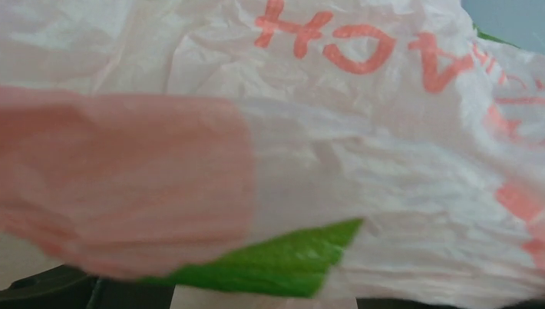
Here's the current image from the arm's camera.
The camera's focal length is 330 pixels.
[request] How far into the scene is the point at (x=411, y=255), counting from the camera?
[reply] It's 7.4 cm away.
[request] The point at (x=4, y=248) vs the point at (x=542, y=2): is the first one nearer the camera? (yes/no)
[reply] yes
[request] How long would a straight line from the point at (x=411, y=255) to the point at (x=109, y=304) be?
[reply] About 7.5 cm, straight-line.
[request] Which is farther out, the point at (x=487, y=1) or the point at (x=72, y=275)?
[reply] The point at (x=487, y=1), I'd say.
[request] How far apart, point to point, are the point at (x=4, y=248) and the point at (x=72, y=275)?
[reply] 10.7 cm or so.
